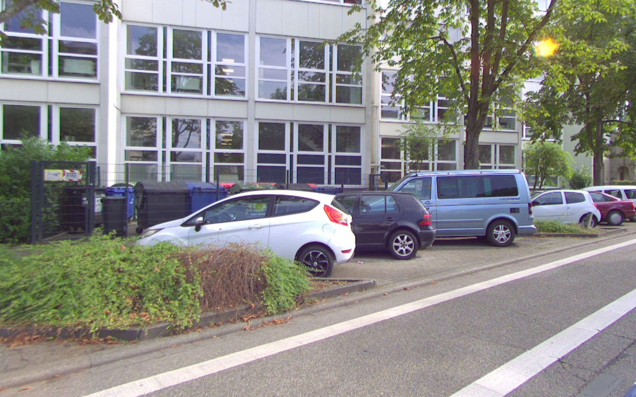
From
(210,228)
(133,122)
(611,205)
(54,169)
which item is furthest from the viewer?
(133,122)

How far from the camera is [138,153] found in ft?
63.6

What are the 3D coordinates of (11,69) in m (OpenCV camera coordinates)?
(-11.62, -4.73, 15.39)

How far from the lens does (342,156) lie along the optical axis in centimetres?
1900

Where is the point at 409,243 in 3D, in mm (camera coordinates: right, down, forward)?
(1923, 920, 8634)

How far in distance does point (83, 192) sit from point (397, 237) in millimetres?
7533

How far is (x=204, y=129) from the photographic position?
17528 millimetres

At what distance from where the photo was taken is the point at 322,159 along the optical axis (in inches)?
740

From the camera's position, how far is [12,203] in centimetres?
944

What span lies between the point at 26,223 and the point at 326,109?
40.9 ft

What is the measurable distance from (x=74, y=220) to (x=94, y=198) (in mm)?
753

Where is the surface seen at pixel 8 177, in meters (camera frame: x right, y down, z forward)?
(-7.20, -0.48, 9.52)

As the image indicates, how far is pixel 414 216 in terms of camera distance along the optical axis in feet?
28.4

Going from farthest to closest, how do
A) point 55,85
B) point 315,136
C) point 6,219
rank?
point 315,136 > point 55,85 > point 6,219

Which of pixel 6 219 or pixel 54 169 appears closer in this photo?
pixel 6 219

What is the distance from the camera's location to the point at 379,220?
8710 mm

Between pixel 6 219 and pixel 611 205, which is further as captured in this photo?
pixel 611 205

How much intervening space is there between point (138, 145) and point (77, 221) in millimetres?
6254

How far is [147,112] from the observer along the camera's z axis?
17047mm

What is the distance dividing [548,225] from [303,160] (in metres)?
10.1

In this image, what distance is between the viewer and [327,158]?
61.8 ft

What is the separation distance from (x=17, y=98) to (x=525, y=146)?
32.1m

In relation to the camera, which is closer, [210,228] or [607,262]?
[210,228]
